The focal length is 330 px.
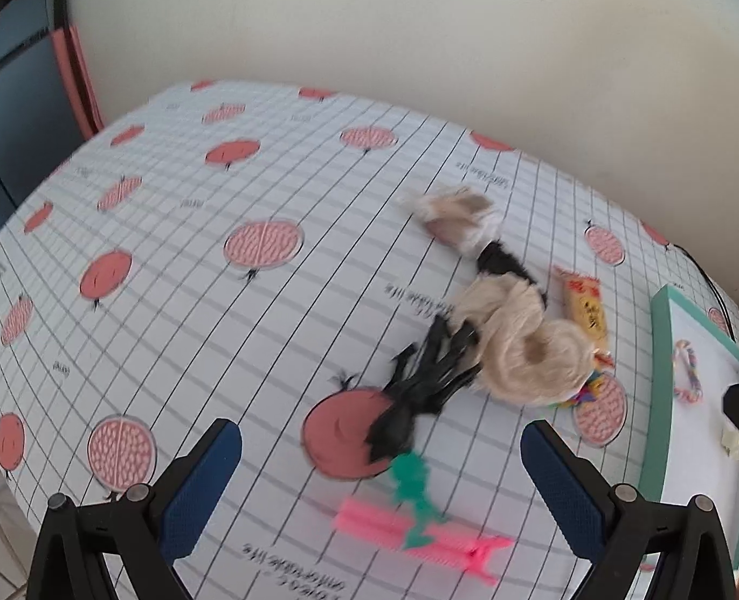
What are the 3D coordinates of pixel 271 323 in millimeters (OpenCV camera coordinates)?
(-74, 17, 241)

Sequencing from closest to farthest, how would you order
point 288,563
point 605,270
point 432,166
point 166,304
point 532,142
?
point 288,563
point 166,304
point 605,270
point 432,166
point 532,142

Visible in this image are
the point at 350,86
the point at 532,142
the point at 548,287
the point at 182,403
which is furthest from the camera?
the point at 350,86

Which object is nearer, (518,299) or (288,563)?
(288,563)

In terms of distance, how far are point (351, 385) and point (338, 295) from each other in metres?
0.074

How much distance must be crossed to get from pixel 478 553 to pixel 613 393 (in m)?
0.187

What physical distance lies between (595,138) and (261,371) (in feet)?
1.838

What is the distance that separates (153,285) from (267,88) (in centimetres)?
44.5

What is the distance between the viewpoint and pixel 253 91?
48.6 centimetres

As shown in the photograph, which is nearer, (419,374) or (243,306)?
(419,374)

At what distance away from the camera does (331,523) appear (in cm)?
16.8

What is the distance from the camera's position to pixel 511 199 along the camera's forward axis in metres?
0.352

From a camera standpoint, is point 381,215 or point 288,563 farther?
point 381,215

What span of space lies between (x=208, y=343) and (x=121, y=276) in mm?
137

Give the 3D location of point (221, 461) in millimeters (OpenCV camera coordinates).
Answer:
(-46, 48, 85)

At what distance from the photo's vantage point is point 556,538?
0.161 metres

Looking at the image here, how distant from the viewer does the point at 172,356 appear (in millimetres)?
219

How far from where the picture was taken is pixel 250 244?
0.283 meters

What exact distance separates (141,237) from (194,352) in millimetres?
162

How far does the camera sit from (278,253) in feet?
0.913

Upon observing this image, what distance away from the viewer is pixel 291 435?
0.647 ft

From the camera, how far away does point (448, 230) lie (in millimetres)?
283

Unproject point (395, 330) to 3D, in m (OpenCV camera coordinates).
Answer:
(0.019, 0.023, 0.245)
